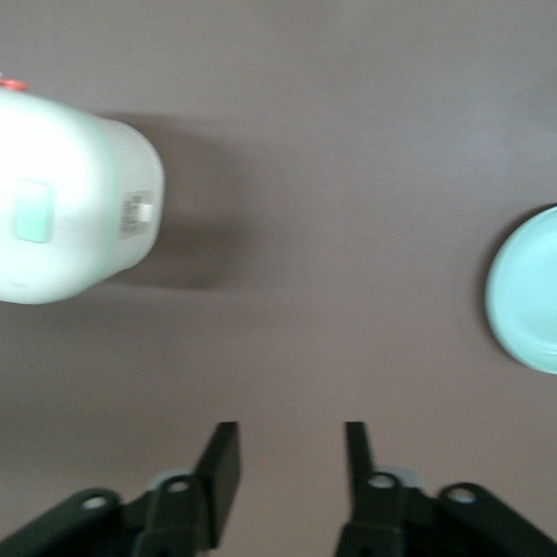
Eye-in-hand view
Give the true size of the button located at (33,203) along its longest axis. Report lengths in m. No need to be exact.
0.04 meters
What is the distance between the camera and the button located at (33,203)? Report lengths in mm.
322 millimeters
